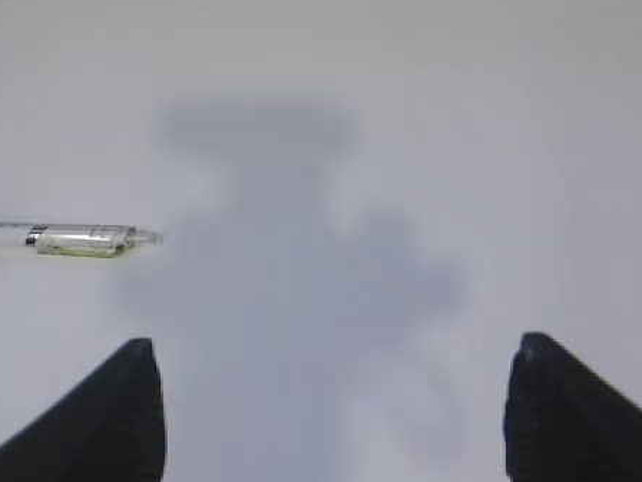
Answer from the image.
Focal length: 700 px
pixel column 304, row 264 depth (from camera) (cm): 35.8
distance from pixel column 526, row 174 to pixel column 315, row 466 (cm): 17.9
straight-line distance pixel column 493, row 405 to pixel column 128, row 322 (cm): 18.3
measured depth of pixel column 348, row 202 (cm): 36.4
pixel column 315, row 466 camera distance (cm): 33.4
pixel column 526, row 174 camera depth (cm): 36.1
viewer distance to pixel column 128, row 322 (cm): 35.7
